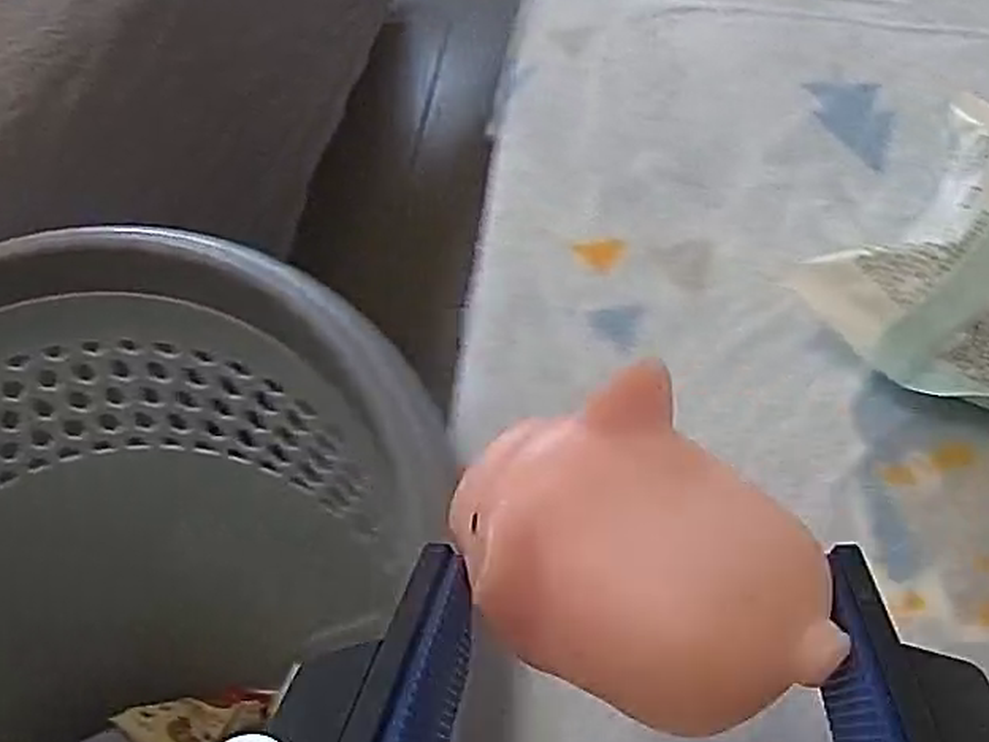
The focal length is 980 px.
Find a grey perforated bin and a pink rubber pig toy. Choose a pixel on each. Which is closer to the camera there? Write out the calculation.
Grey perforated bin: at (75, 478), depth ≈ 31.3 cm
Pink rubber pig toy: at (620, 557), depth ≈ 10.1 cm
Depths: 10.1 < 31.3
Closer: pink rubber pig toy
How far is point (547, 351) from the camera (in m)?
0.264
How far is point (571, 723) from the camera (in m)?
0.194
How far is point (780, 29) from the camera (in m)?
0.389
